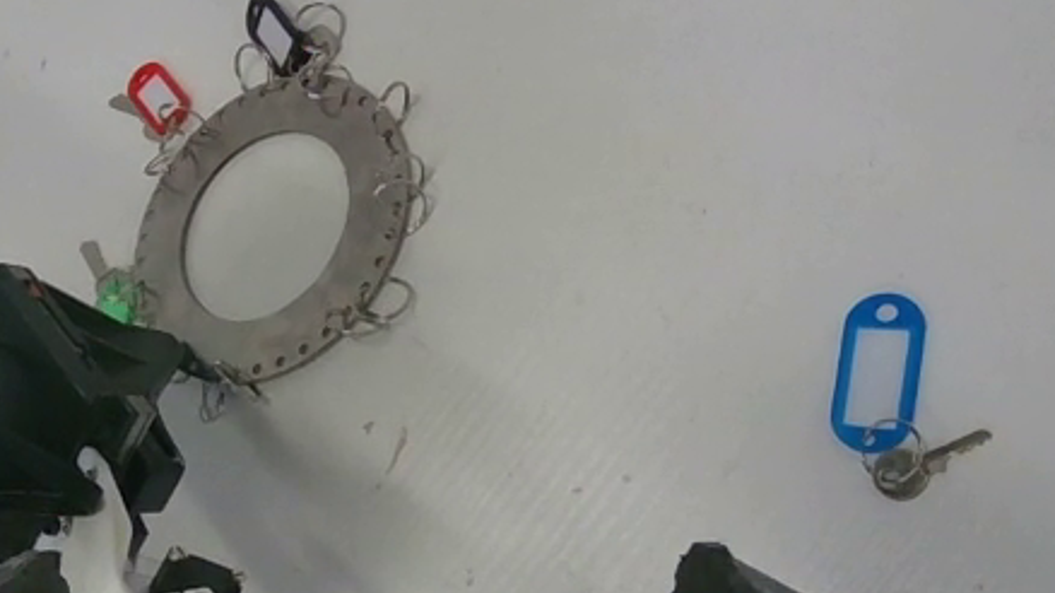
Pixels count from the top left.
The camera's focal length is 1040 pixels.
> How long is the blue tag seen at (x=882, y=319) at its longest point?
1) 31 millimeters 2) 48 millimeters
2
